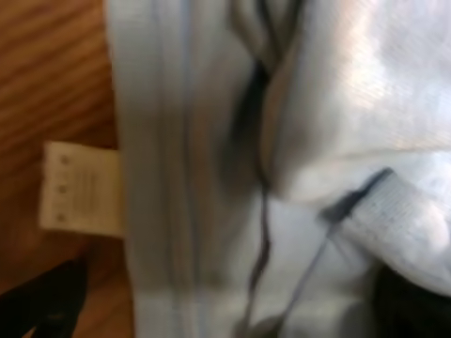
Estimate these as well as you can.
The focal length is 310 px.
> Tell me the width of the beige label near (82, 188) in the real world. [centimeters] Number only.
2.4
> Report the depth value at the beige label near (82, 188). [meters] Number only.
0.090
